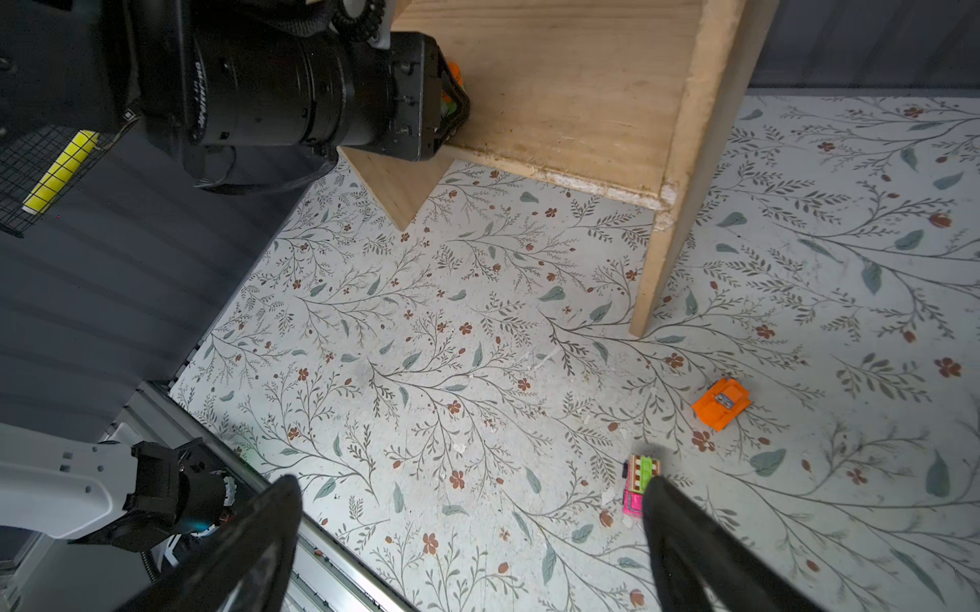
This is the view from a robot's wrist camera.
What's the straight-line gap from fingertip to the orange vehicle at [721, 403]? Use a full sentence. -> From the end effector fingertips to the orange vehicle at [721, 403] it is 322 mm.
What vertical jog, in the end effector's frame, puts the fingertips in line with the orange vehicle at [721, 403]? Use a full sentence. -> The up/down move of the end effector in its own frame that lines it up with the orange vehicle at [721, 403] is 136 mm down.
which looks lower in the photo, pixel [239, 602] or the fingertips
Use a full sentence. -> Pixel [239, 602] is lower in the photo.
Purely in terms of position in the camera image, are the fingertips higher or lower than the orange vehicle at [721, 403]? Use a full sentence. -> The fingertips are lower in the camera image.
